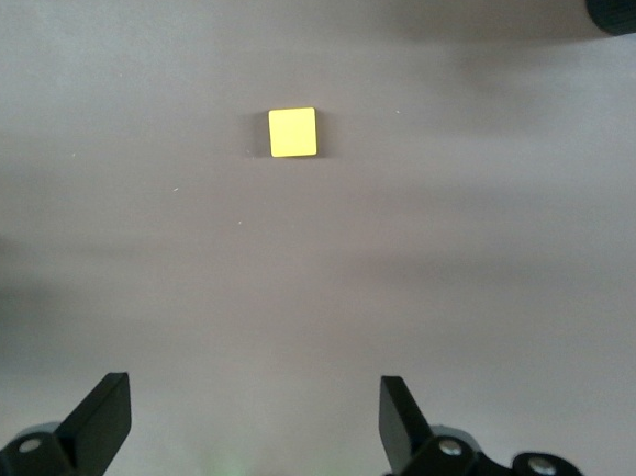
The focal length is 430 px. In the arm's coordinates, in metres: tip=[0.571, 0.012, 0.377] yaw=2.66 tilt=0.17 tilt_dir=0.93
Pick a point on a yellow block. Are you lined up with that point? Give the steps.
Yellow block: pixel (292, 126)
Spot straight below the gripper: (283, 195)
Offset right in the picture ~ 0.012 m
Offset up in the picture ~ 0.085 m
Picture right, in the arm's axes = (cos(yaw), sin(yaw)) = (cos(2.66), sin(2.66)) = (-0.886, 0.463)
Picture up, in the arm's axes = (-sin(yaw), cos(yaw)) = (-0.463, -0.886)
Move = offset right * picture right + offset up * picture up = 0.012 * (-0.886, 0.463) + 0.085 * (-0.463, -0.886) = (-0.050, -0.070) m
New position = tip + move = (0.571, 0.012) + (-0.050, -0.070) = (0.521, -0.058) m
Distance to move = sqrt((-0.050)**2 + (-0.070)**2) = 0.086 m
Lined up (within 0.02 m)? 0.086 >= 0.02, so no
